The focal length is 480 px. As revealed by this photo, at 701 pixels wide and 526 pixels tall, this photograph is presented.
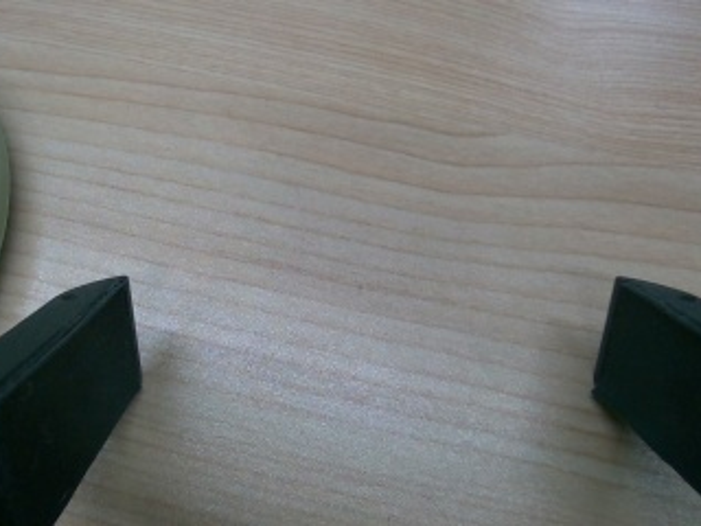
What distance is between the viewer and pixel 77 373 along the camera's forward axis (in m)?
0.062

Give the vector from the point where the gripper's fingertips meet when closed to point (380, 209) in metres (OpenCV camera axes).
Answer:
(0.004, -0.019, 0.000)

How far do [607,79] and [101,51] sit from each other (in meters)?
0.145

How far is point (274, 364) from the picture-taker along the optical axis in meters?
0.095

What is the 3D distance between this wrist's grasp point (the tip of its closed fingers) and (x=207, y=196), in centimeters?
4.4

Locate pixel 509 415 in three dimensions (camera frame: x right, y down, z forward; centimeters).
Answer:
(3.0, 2.9, 9.3)

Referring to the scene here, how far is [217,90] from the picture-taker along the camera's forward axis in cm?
12.9

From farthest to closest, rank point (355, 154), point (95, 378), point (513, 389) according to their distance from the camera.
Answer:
point (355, 154)
point (513, 389)
point (95, 378)

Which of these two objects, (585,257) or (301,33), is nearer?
(585,257)

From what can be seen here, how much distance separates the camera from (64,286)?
0.330 feet

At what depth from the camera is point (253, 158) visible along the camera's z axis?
119 millimetres

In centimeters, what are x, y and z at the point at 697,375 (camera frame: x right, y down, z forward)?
(4.7, 1.5, 6.6)

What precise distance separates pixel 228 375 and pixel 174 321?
0.017 meters

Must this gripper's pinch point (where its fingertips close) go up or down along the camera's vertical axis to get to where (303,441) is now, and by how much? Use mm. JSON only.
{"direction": "down", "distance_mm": 27}

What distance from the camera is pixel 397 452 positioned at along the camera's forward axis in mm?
89

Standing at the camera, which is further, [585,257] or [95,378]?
[585,257]

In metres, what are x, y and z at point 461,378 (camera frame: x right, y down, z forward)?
(0.022, 0.023, 0.096)

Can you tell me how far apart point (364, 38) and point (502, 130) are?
0.050m

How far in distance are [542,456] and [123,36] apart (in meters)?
0.153

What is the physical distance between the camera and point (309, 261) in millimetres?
106

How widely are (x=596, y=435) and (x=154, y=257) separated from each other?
0.320 ft

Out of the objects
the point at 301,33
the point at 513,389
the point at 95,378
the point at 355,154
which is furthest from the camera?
the point at 301,33

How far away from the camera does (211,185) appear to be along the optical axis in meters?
0.114

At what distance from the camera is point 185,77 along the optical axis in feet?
0.428

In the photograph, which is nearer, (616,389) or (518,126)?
(616,389)

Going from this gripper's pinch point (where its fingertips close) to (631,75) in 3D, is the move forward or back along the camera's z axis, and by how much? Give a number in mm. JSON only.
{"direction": "forward", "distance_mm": 25}

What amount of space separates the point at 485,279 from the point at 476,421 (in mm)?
31
